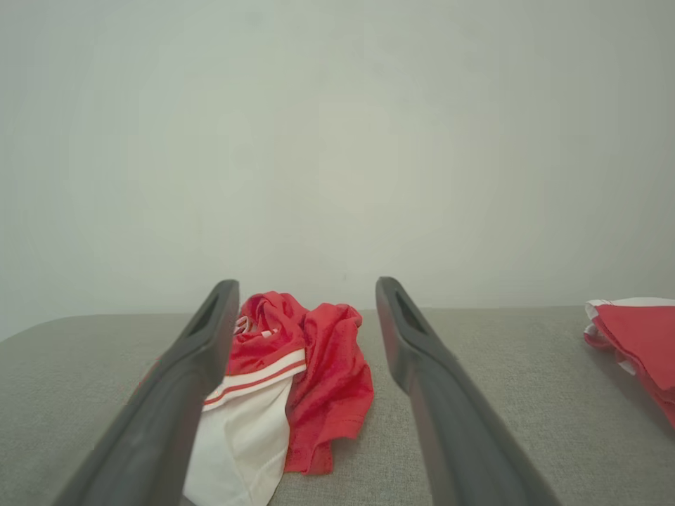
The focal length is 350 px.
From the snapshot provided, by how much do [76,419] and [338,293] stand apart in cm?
45.2

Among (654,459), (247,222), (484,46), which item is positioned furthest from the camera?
(247,222)

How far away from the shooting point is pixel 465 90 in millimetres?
549

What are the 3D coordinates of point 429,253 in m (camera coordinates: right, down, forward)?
(0.164, 0.001, 0.621)

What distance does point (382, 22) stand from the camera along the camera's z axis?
0.546 meters

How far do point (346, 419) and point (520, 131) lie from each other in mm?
510

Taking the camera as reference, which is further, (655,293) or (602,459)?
(655,293)

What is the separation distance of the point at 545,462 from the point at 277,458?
192 mm

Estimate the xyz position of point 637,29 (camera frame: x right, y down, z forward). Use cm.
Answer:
(41.4, -30.8, 49.3)

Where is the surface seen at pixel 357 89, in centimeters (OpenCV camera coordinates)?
(3.2, -26.2, 57.4)

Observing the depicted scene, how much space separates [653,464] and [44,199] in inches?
41.33

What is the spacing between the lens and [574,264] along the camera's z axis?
585mm

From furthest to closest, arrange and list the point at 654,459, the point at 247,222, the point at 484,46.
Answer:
the point at 247,222, the point at 484,46, the point at 654,459

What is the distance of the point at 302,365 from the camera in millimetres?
263

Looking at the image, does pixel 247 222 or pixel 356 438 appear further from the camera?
pixel 247 222

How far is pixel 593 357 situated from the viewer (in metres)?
0.346

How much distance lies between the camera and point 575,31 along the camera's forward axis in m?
0.507

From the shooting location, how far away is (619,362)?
0.329 m

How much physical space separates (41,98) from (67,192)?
0.622ft

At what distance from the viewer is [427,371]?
0.077m

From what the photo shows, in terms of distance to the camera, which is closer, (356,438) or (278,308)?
(356,438)

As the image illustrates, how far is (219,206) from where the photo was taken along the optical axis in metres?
0.667

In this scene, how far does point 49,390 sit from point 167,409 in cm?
45.0
